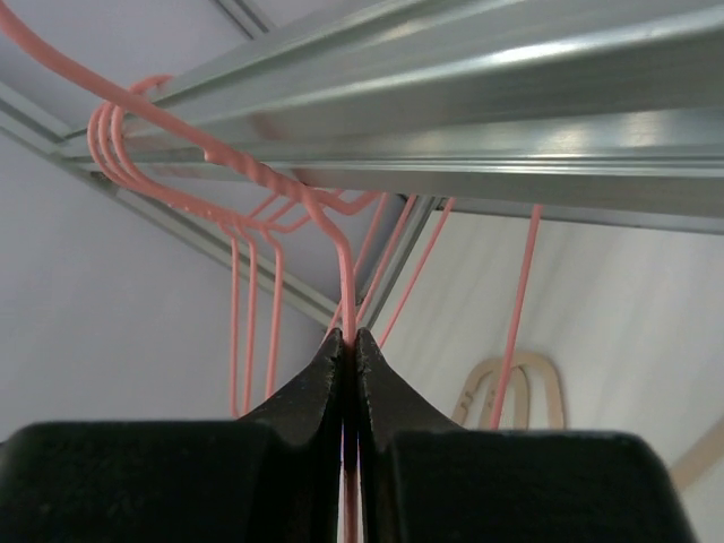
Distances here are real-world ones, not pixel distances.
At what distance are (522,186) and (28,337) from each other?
0.566 meters

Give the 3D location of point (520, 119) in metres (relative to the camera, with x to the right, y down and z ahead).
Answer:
(0.022, -0.022, 0.061)

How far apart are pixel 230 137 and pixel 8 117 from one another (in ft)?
1.390

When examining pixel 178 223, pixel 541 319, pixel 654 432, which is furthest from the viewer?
pixel 541 319

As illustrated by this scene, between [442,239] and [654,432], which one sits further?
[442,239]

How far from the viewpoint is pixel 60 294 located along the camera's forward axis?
48.6cm

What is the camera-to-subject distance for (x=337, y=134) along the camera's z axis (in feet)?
0.292

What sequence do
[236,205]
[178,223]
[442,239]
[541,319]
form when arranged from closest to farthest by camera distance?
[178,223] < [541,319] < [236,205] < [442,239]

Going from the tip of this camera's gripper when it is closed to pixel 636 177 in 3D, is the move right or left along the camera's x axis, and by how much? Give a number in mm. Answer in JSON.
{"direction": "right", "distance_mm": 40}

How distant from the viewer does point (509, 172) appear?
0.072 meters

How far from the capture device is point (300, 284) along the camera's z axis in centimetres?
64.6

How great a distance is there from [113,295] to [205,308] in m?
0.114

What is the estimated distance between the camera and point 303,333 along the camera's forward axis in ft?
2.345

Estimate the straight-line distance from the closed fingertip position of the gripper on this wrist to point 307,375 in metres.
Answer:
0.049

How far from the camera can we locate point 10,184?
438 mm

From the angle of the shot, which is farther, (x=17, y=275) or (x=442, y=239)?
(x=442, y=239)

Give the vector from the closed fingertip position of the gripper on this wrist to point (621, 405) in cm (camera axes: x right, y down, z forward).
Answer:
(27.7, 11.7, 31.2)

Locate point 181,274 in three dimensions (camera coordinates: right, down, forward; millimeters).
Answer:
(-232, -1, 567)

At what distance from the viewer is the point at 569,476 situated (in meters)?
0.032

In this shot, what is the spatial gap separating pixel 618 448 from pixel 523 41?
0.046 metres

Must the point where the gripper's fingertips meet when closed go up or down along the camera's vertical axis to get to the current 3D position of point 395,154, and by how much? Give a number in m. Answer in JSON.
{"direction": "up", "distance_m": 0.043}

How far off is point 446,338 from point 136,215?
1.432 ft

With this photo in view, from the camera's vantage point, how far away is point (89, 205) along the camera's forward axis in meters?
0.486

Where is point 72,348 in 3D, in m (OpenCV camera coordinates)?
(-0.333, 0.085, 0.506)

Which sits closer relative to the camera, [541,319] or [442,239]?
[541,319]

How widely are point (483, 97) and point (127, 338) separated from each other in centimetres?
58.0

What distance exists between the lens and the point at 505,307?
0.605 m
